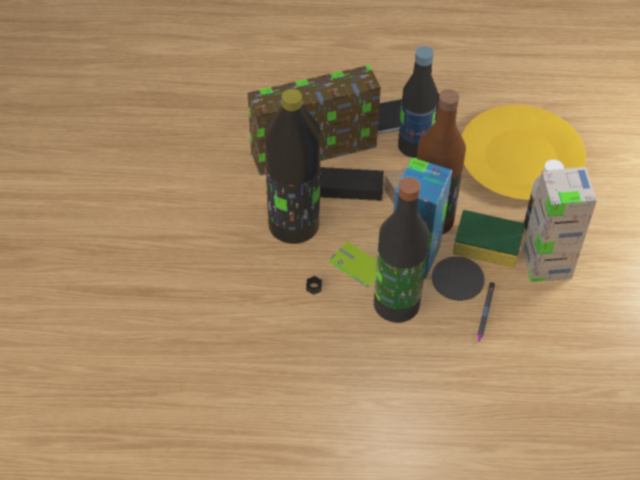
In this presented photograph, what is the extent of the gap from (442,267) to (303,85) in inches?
15.23

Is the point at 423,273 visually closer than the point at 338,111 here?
Yes

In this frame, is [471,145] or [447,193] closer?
[447,193]

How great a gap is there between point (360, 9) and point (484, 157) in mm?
447

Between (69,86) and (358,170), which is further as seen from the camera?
(69,86)

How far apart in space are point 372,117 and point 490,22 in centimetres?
42.4

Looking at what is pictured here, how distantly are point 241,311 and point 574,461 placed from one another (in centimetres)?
56.9

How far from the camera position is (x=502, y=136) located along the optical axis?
2090 millimetres

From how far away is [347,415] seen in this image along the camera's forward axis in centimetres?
175.1

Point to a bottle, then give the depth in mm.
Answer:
[417,103], 1952 mm

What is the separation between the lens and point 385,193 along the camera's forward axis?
2.013 meters

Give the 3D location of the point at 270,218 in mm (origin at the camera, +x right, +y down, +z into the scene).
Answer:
(-83, -36, 1926)

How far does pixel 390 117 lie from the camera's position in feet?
6.923

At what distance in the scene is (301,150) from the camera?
1760mm

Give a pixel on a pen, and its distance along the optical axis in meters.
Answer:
(485, 310), 1.856 meters

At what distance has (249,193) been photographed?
2.011m

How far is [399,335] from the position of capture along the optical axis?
1838mm

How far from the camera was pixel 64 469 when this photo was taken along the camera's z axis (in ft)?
5.558

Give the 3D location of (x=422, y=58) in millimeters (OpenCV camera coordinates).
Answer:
(168, -297, 1887)
